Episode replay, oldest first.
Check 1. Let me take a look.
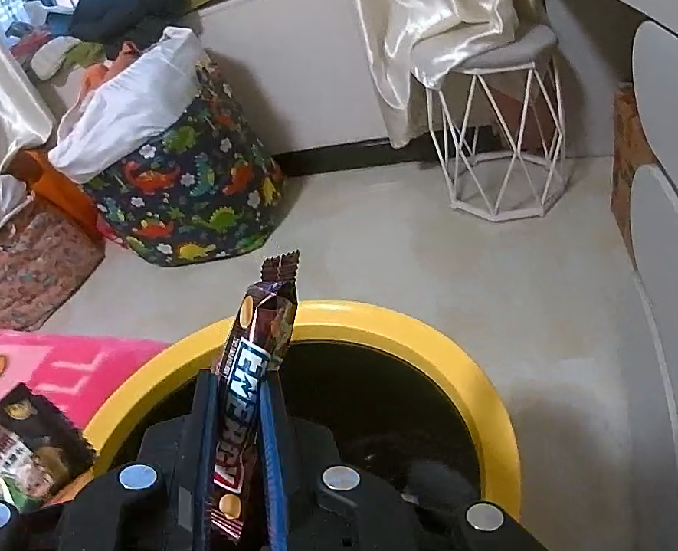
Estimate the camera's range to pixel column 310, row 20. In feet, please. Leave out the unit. 4
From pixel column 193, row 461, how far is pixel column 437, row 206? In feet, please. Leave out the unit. 4
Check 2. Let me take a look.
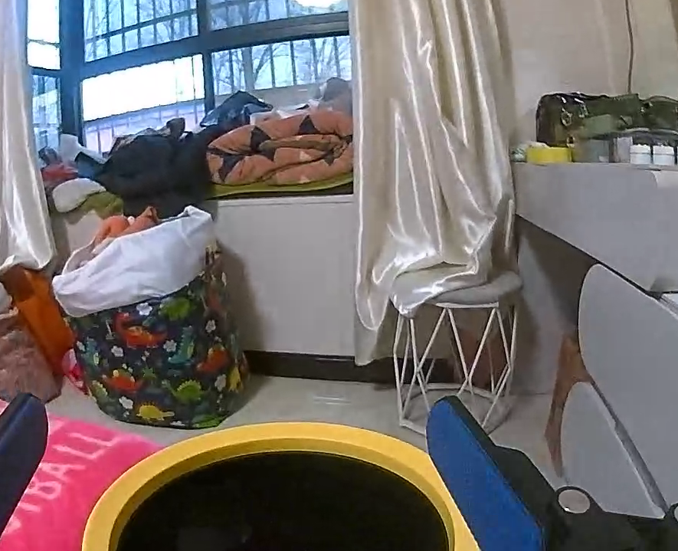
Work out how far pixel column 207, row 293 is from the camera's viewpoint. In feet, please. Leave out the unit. 4
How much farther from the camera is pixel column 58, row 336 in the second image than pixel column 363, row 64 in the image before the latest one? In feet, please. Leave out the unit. 1
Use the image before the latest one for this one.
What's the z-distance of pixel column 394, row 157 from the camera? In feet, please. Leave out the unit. 5
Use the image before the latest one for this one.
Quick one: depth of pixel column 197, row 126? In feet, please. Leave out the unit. 4
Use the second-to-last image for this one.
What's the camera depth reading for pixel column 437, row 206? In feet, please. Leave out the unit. 4
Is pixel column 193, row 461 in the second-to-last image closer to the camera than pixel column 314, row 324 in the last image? yes
